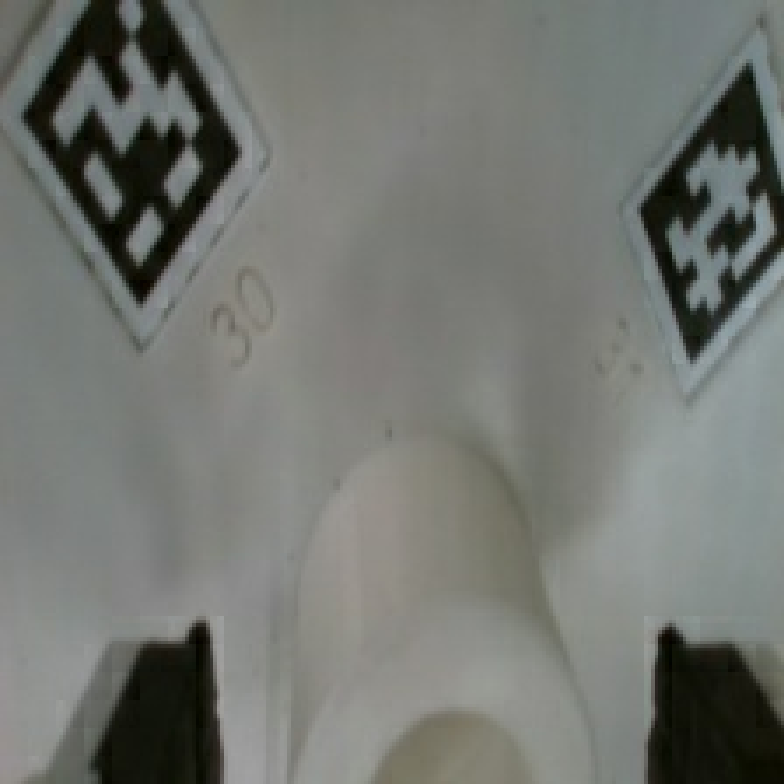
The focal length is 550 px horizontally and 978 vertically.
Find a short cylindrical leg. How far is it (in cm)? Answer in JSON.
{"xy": [435, 579], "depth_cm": 7.2}
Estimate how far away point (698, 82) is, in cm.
8.3
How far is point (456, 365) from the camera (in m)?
0.089
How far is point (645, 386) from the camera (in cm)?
9.4
